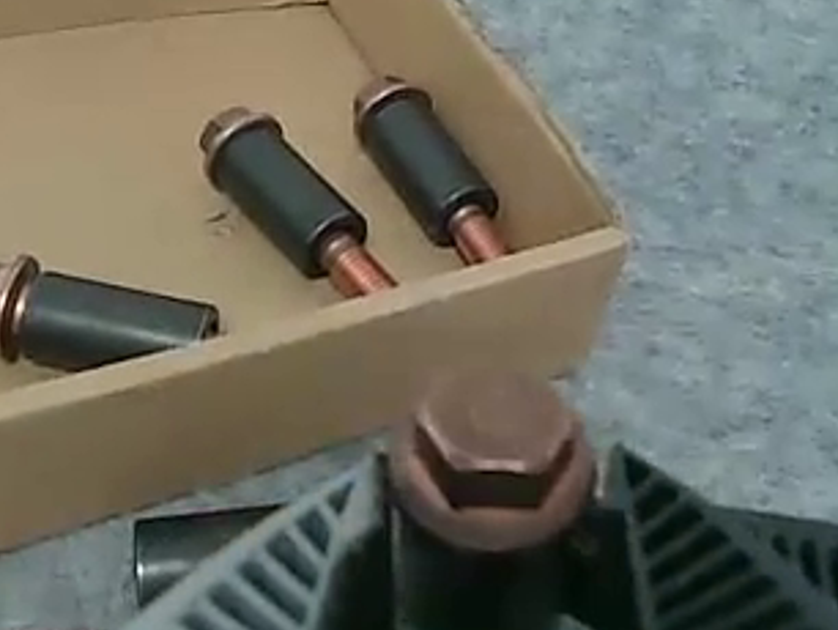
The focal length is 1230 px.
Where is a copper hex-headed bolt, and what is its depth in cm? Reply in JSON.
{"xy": [491, 458], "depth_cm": 11.6}
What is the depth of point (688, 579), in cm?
10.3
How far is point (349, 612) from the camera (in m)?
0.108
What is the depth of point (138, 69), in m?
0.314
